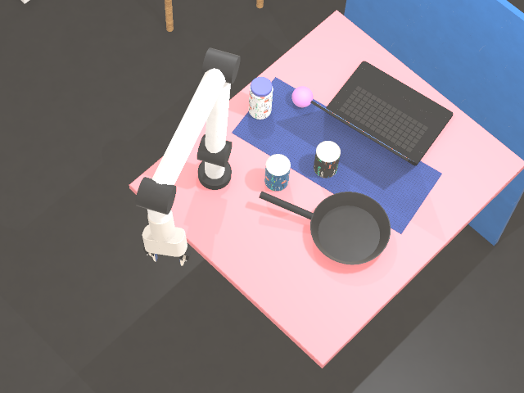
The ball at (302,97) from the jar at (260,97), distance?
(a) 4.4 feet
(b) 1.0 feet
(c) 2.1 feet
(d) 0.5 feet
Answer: d
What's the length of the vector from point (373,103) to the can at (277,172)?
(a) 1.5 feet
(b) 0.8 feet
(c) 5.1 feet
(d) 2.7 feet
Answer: a
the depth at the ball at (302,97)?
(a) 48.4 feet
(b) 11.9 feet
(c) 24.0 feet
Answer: b
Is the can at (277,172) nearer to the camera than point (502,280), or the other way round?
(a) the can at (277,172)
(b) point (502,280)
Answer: a
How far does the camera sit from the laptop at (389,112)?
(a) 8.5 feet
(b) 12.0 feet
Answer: b
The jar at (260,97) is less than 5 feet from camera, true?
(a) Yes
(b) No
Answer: b
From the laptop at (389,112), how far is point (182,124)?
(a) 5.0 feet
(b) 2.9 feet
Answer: b
